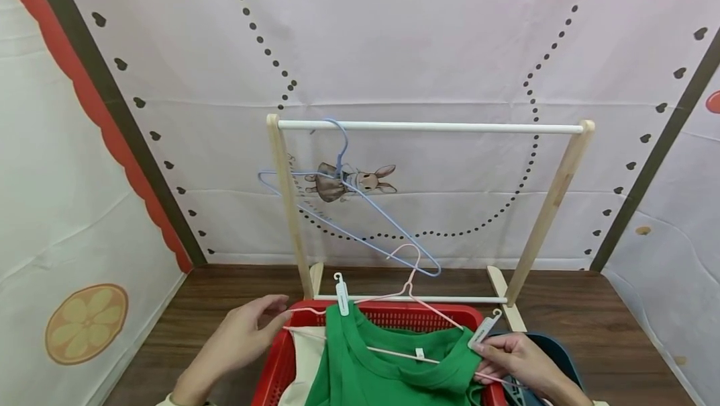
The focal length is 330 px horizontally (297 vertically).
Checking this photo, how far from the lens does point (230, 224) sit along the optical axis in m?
0.740

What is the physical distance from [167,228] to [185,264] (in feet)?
0.396

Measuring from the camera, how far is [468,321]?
0.546 m

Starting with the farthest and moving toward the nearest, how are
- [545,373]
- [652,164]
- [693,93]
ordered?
1. [652,164]
2. [693,93]
3. [545,373]

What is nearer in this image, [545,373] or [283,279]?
[545,373]

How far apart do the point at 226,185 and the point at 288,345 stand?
1.136ft

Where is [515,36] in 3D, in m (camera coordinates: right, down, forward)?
(0.238, -0.282, 0.475)

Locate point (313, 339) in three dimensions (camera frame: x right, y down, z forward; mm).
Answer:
(-73, 247, 543)

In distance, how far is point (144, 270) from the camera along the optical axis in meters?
0.671

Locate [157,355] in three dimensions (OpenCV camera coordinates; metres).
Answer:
(-0.361, 0.306, 0.637)

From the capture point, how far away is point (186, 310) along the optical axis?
2.357 ft

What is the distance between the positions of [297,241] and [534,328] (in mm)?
502

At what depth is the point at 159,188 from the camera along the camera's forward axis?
2.256ft

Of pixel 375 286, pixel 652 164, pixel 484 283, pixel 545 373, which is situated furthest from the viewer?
pixel 375 286

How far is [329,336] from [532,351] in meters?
0.297

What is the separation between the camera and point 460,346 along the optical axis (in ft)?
1.557

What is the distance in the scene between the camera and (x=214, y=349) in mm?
413

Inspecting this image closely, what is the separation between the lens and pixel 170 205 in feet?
2.339

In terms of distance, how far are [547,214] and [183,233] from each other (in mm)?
741

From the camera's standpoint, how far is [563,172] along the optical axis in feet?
1.504

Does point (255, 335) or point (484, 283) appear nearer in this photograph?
point (255, 335)

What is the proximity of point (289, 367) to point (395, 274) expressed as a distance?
335 millimetres

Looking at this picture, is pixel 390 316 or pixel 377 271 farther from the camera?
pixel 377 271
